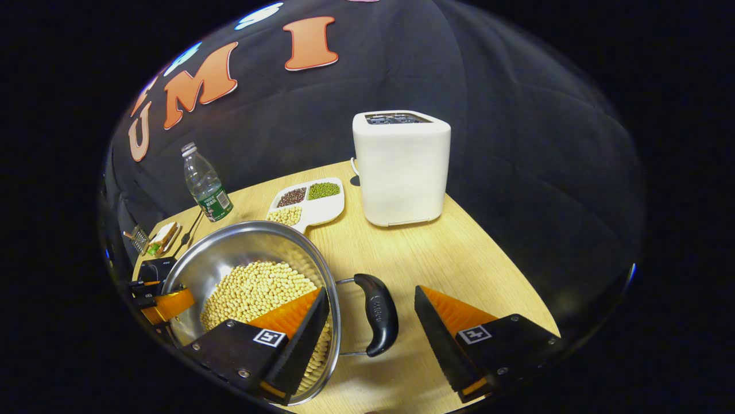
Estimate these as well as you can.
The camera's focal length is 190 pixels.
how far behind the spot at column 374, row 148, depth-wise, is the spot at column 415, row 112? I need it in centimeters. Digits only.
10.3
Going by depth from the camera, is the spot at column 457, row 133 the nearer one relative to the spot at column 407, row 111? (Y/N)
N
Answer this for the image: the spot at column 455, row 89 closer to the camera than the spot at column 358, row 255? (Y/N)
N
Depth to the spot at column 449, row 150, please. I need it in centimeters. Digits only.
20.1
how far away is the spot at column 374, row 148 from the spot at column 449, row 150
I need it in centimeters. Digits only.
9.4
